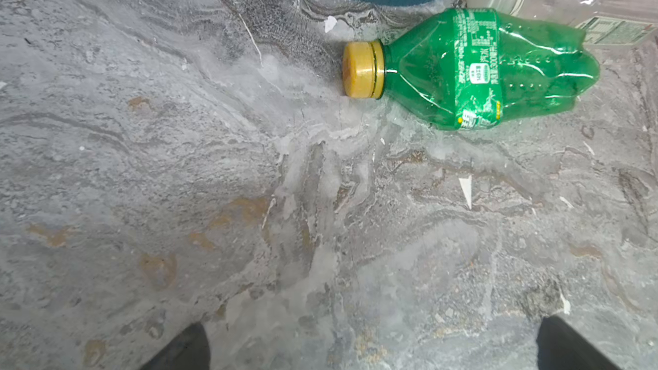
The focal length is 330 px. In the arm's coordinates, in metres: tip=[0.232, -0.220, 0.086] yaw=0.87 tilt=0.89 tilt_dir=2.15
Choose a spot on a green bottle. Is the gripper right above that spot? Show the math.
Green bottle: pixel (483, 73)
Where the gripper would land: (316, 318)
Gap right in the image: about 0.083 m
Gap up in the image: about 0.121 m
Image right, in the arm's axes = (cos(yaw), sin(yaw)) = (cos(0.87), sin(0.87)) = (0.645, 0.764)
Image up, in the arm's axes = (-sin(yaw), cos(yaw)) = (-0.764, 0.645)
Move = gap right * image right + gap up * image up = 0.083 * (0.645, 0.764) + 0.121 * (-0.764, 0.645) = (-0.039, 0.141) m
Goal = tip + move = (0.232, -0.220) + (-0.039, 0.141) = (0.193, -0.079) m
Distance to move = sqrt((-0.039)^2 + 0.141^2) = 0.146 m
Lined up (within 0.02 m)? 0.146 >= 0.02, so no
